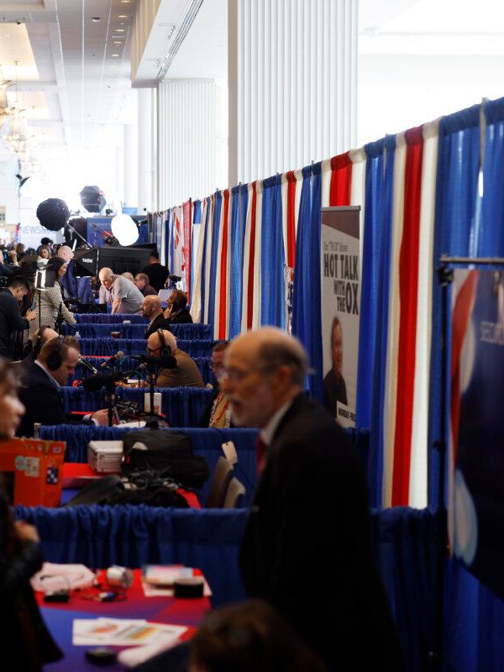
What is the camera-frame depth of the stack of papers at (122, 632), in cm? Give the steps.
Edges: (72, 630), (187, 630)
True size across the line of sight ≈ 30.9 cm
Apparent size = 187 - 72 = 115 px
Focal length ≈ 1060 px
Depth = focal length * true size / apparent size = 1060 * 30.9 / 115 = 284.8 cm
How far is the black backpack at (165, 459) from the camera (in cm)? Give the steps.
Edges: (123, 445), (208, 466)
True size across the line of sight ≈ 40.4 cm
Apparent size = sqrt((208 - 123)^2 + (466 - 445)^2) = 88 px
Depth = focal length * true size / apparent size = 1060 * 40.4 / 88 = 486.6 cm
